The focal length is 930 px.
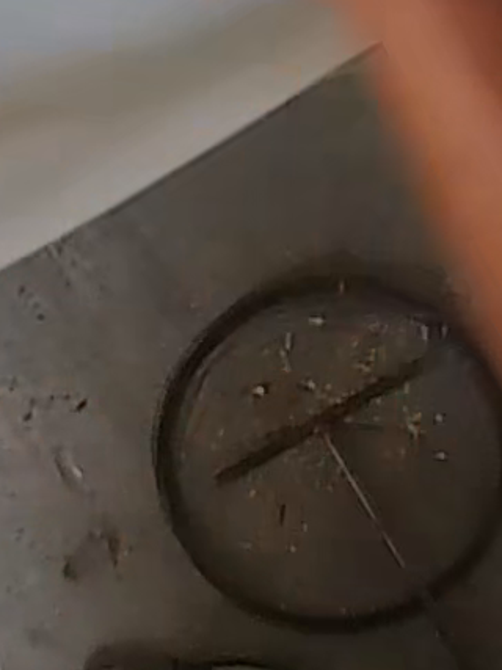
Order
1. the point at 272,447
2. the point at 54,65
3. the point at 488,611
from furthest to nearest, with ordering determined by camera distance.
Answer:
1. the point at 272,447
2. the point at 488,611
3. the point at 54,65

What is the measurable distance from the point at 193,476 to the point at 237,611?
4.61 inches

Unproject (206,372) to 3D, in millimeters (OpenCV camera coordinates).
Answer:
(-37, 33, 786)

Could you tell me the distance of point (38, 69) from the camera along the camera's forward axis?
373 mm

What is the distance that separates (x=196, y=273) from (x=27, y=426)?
0.624ft

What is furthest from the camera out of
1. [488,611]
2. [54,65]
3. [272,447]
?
[272,447]

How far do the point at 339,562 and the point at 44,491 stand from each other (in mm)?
249

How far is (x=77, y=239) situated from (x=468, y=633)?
0.469 metres

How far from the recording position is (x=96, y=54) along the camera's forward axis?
1.245 ft

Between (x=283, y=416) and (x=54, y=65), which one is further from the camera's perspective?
(x=283, y=416)

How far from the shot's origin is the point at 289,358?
784mm

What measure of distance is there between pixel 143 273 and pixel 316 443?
0.210 meters

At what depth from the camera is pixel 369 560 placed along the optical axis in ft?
2.354

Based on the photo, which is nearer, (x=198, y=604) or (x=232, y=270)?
(x=198, y=604)

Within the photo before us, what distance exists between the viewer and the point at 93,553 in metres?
0.749

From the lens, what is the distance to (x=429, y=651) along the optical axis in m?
0.682

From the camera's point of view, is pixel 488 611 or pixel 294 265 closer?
pixel 488 611

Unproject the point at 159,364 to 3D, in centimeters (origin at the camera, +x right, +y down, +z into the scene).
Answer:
(-7.6, 2.7, 79.2)

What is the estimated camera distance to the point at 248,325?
79.5 cm

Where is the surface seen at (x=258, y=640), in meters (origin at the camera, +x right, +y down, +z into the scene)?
(0.004, 0.237, 0.700)

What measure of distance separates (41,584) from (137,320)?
9.14 inches

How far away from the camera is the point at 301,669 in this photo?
688 mm

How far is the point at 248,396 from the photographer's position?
77.7cm
